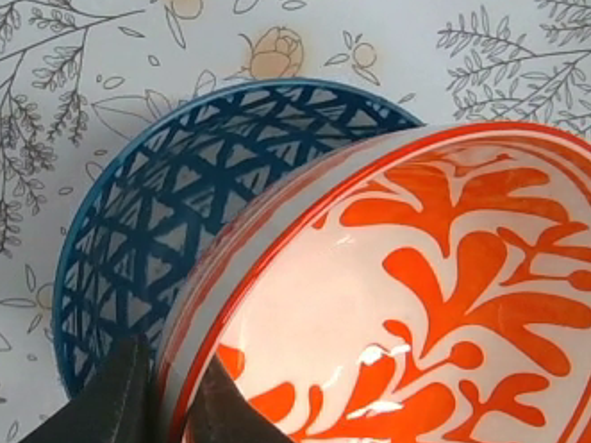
**Give the depth of the blue lattice bowl at (152,213) relative to the camera. In inches, please. Use a full sentence.**
In this image, the depth of the blue lattice bowl at (152,213) is roughly 6.0 inches.

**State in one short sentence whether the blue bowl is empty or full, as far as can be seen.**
The visible part of the blue bowl is empty.

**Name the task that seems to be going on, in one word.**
Stacking

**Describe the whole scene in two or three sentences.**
A bowl with a white inside and an orange-red leafy pattern is held close to the camera, with dark gripper fingers at its edge. Behind it, a blue bowl with a lattice pattern rests on a pale surface printed with outlined flowers and leafy sprigs.

